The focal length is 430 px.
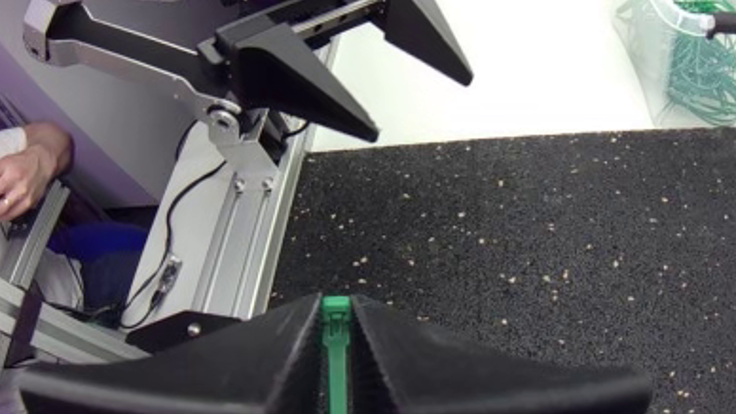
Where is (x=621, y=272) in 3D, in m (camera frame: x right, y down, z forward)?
(0.230, 0.061, 0.341)

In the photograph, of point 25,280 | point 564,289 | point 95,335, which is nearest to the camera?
point 95,335

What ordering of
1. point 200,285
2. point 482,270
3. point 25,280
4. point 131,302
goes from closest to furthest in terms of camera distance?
1. point 482,270
2. point 200,285
3. point 131,302
4. point 25,280

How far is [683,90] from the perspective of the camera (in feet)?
1.229

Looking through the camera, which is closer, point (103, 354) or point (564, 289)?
point (103, 354)

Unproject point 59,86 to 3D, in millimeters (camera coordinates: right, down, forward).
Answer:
(-975, -378, 1077)

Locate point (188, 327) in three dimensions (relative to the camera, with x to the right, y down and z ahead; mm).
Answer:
(-180, 124, 399)

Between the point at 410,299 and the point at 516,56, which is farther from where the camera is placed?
the point at 516,56

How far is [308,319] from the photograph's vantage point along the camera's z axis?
0.081 m

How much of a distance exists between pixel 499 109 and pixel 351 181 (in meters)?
0.199

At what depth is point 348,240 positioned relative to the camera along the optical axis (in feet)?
1.469

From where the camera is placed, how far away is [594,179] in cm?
39.7

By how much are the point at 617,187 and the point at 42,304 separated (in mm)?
494

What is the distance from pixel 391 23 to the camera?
0.839ft

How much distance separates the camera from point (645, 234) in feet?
1.148

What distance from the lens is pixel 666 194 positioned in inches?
14.19

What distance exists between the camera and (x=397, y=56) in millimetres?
604

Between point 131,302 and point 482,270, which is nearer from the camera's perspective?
point 482,270

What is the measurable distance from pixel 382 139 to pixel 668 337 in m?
0.387

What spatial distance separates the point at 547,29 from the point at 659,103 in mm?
225

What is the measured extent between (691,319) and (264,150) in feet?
1.554

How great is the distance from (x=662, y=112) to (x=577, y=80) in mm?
124

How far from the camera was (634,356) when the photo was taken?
300mm
